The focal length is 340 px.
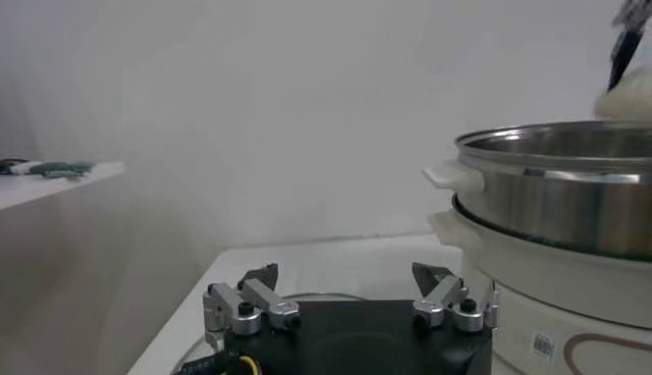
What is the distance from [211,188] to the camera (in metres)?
0.701

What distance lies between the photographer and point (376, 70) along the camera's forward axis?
632 mm

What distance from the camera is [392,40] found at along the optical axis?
0.618 metres

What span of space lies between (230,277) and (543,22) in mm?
726

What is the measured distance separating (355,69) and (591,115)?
468 mm

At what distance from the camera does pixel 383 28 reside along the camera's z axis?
61.3 centimetres

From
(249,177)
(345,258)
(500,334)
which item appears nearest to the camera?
(500,334)

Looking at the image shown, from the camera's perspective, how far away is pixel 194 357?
397 millimetres

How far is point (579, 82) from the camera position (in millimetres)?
628

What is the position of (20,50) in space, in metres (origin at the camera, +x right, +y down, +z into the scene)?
(-0.586, -0.273, 0.641)

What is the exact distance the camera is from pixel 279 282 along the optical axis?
0.562 meters

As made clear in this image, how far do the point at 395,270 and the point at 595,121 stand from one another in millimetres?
353

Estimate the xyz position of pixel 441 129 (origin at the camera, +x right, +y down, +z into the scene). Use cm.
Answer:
(22.6, -12.4, 65.8)

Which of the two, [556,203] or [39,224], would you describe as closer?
[556,203]

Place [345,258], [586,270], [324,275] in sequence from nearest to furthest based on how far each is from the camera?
[586,270], [324,275], [345,258]

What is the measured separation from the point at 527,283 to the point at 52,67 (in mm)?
856

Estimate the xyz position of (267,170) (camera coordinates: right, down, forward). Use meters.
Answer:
(-0.120, -0.046, 0.688)

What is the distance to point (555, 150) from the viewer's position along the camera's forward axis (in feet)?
1.493

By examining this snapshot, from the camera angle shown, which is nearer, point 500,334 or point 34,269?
point 500,334

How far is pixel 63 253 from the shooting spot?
752 mm

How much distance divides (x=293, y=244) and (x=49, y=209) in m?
0.538

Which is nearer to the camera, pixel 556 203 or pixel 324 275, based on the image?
pixel 556 203

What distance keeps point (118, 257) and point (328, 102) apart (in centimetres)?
57.9
